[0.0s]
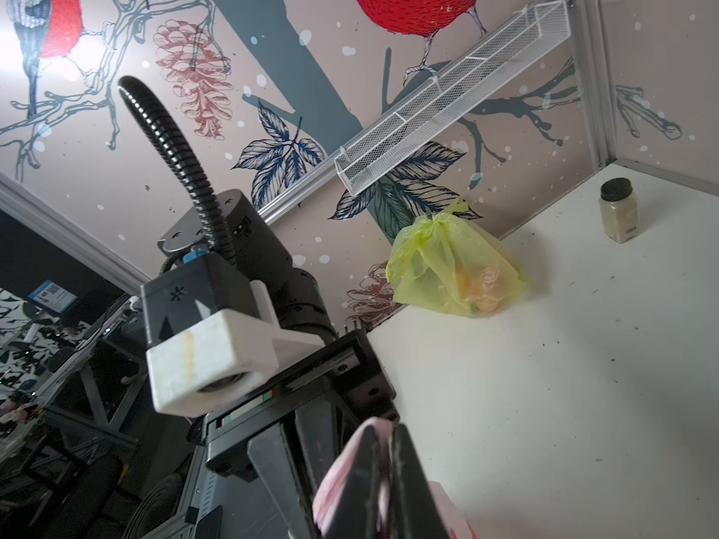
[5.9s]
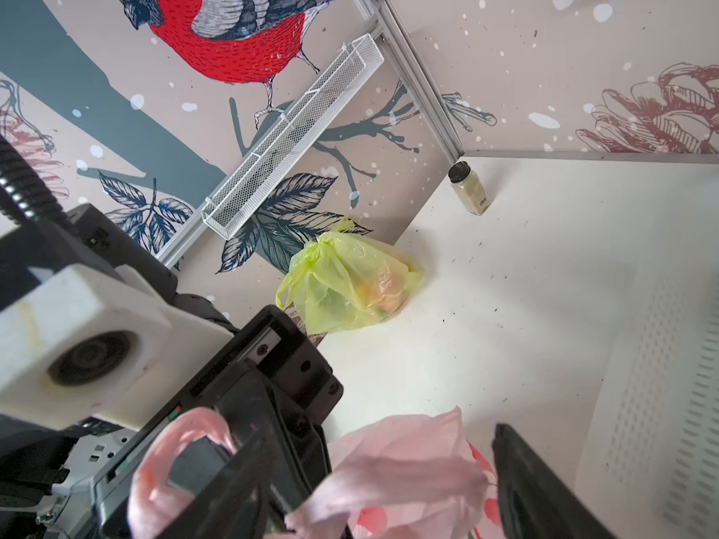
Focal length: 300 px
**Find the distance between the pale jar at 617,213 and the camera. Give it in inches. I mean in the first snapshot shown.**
19.0 in

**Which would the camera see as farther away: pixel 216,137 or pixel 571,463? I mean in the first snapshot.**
pixel 216,137

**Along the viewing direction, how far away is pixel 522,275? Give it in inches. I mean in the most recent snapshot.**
19.2 in

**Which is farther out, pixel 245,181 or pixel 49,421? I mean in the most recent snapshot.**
pixel 245,181

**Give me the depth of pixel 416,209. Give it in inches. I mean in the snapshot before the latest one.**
28.1 in

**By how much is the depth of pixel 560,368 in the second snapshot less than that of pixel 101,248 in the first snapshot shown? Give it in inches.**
10.7 in

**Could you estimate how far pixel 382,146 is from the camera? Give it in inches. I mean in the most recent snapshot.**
30.0 in

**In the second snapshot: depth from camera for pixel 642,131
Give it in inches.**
18.2 in

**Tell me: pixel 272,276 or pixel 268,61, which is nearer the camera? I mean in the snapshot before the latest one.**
pixel 272,276

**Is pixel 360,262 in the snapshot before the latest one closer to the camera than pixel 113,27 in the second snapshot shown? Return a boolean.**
false

